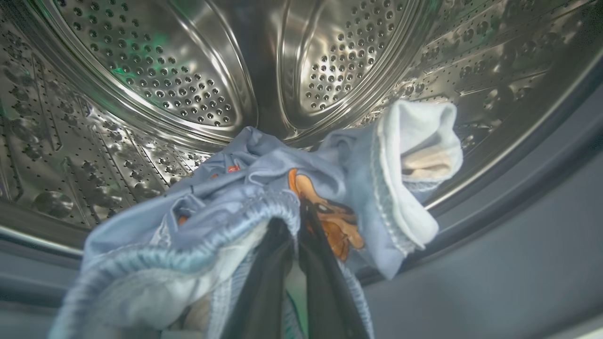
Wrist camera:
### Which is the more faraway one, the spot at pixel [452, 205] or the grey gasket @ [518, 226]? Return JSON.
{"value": "spot at pixel [452, 205]"}

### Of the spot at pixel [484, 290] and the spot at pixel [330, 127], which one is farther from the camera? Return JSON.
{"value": "spot at pixel [330, 127]"}

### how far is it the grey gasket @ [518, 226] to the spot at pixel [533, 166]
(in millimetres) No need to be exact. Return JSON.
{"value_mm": 31}

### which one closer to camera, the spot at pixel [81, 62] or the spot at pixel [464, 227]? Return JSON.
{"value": "spot at pixel [464, 227]"}

